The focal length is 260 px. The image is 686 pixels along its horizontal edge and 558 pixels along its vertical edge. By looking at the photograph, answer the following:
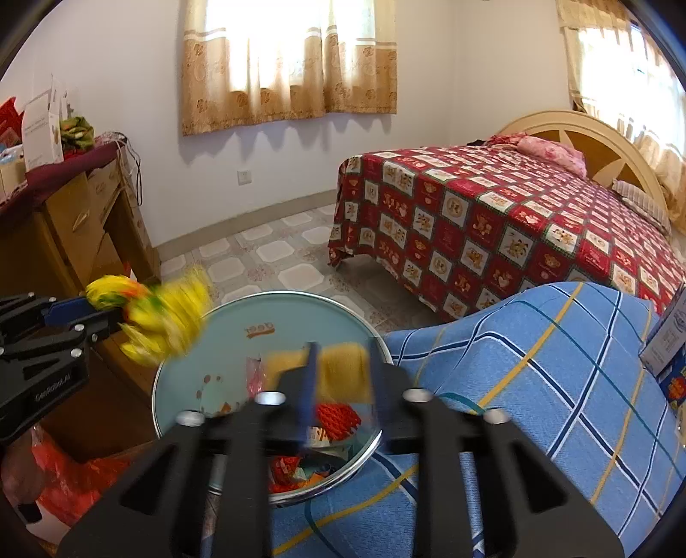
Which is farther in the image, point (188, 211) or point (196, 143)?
point (188, 211)

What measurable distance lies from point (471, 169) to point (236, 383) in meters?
0.925

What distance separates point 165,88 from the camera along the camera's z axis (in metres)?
0.870

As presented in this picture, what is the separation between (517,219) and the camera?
0.508 metres

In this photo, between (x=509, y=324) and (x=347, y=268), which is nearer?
(x=509, y=324)

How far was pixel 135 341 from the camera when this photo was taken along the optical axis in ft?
0.373

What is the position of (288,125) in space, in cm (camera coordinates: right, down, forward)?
(-32.2, -99.6, 145.6)

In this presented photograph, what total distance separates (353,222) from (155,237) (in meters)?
1.213

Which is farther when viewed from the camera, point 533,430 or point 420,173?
point 420,173

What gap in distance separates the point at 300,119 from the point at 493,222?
1433mm

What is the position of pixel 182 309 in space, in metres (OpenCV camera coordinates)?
(-0.088, 0.016, 0.129)

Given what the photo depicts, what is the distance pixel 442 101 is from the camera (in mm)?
2030

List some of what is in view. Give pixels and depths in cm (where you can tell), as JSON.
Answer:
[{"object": "light blue bin", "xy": [275, 313], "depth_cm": 30.6}, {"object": "yellow foam block", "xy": [343, 374], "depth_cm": 11.1}, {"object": "blue checked cloth", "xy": [536, 386], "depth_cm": 17.1}, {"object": "printed box", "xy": [669, 344]}, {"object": "red plastic bag", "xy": [73, 481]}, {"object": "bed", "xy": [493, 223], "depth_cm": 56.9}]

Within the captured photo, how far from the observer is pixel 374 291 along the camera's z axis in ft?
3.922

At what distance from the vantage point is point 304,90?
130.6 cm

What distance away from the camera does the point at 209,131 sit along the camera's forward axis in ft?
3.732

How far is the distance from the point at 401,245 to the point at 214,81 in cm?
127.1

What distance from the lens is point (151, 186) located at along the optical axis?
1146mm
